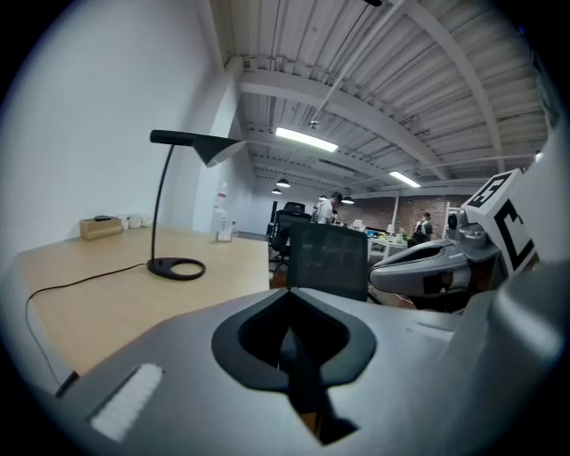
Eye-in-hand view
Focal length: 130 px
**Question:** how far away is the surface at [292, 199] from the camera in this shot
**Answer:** 5.19 m.

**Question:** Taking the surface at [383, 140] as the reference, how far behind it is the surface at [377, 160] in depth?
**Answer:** 1.05 m.

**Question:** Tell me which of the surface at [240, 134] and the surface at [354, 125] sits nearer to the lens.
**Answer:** The surface at [354, 125].

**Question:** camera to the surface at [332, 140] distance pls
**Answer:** 3.03 m.

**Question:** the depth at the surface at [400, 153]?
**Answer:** 2.60 m.

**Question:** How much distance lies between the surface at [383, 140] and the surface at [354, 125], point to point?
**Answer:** 0.85 m.

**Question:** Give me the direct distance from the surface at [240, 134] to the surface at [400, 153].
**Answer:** 3.98 m.

